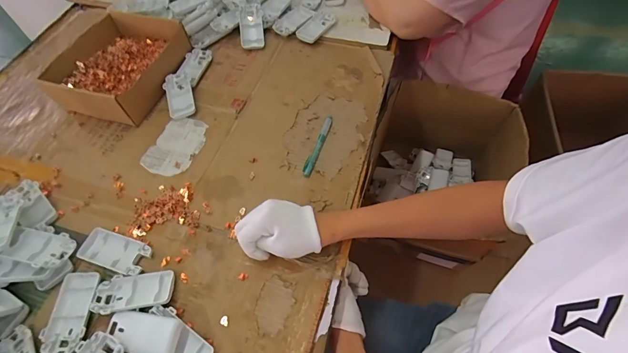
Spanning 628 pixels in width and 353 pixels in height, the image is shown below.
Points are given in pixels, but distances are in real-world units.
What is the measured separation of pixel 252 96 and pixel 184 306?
0.36 meters

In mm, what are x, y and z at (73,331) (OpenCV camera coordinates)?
(-291, 188, 415)

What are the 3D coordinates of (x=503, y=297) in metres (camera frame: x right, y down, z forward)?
(0.201, 0.129, 0.364)

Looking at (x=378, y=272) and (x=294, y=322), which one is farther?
(x=378, y=272)

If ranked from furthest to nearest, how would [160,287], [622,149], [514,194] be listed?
[160,287], [514,194], [622,149]

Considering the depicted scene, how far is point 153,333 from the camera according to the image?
0.40 meters

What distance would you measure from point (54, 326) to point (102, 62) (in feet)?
1.53

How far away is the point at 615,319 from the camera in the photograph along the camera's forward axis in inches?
8.76

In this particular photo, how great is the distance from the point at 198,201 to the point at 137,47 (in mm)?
373

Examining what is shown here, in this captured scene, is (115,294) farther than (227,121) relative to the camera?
No

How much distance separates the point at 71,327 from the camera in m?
0.42

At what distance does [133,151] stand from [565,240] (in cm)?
58.8

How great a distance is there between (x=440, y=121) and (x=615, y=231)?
656 mm

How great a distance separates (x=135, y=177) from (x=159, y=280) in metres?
0.18

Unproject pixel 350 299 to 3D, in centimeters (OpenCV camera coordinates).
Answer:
(5.0, 16.8, 46.7)

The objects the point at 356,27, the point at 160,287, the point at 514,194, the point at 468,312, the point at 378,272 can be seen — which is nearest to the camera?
the point at 514,194

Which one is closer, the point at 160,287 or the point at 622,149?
the point at 622,149

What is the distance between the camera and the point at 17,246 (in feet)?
1.46

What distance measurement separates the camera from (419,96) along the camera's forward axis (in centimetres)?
80.8

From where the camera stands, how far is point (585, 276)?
10.35 inches

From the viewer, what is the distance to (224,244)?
471mm

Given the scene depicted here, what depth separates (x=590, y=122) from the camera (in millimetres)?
1210

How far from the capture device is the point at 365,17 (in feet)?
2.31
